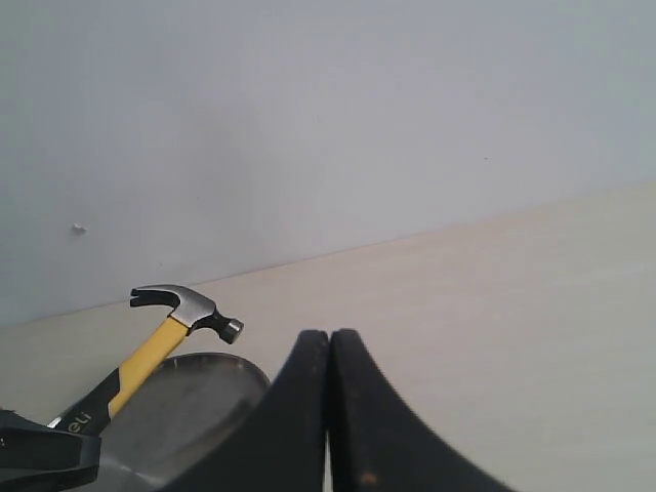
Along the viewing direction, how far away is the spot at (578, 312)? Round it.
17 inches.

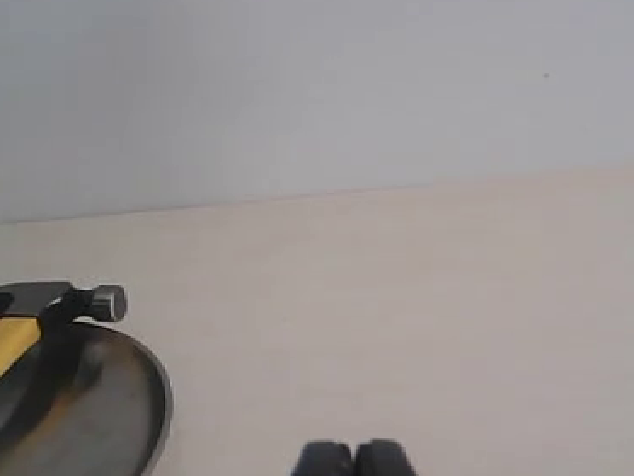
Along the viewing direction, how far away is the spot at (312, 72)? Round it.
25 inches.

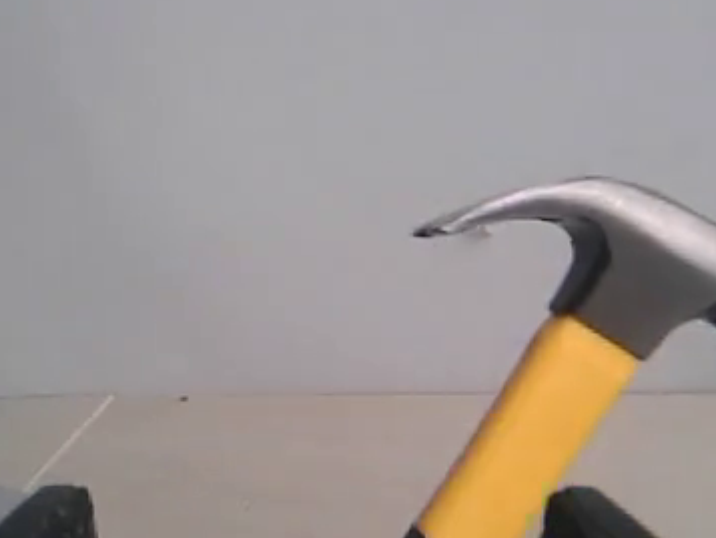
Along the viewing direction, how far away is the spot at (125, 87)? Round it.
22 inches.

